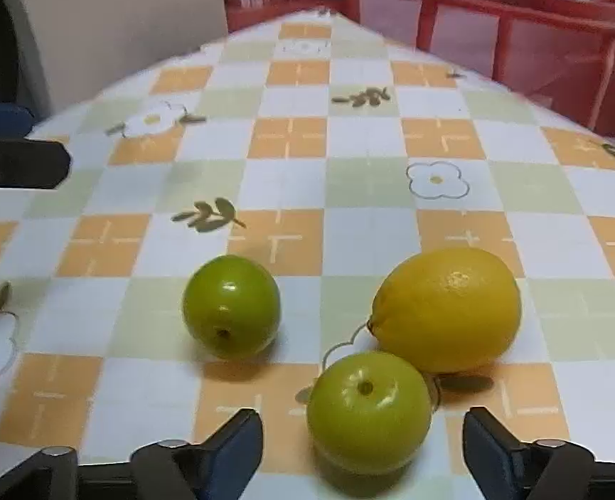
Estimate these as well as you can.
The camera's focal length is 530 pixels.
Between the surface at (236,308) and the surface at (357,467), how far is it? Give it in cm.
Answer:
8.3 centimetres.
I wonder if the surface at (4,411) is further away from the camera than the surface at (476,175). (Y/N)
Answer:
N.
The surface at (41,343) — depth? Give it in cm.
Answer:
26.5 centimetres.
